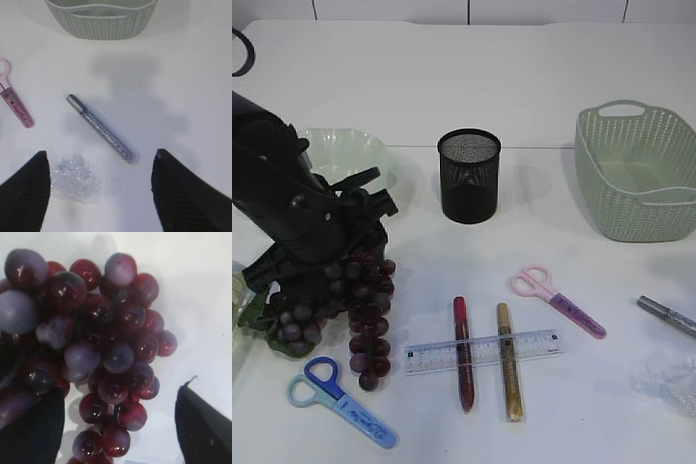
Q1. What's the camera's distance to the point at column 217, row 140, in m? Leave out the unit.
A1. 0.334

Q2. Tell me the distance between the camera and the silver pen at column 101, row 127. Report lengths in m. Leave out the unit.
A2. 0.324

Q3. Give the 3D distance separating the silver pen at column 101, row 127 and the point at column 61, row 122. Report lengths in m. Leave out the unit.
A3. 0.060

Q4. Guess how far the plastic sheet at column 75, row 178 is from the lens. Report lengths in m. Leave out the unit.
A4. 0.321

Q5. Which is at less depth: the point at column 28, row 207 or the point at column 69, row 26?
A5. point at column 28, row 207

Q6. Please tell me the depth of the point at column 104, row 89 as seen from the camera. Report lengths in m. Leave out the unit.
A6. 0.349

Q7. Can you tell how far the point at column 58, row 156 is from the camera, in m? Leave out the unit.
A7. 0.327

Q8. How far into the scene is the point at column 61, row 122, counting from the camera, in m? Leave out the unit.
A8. 0.338

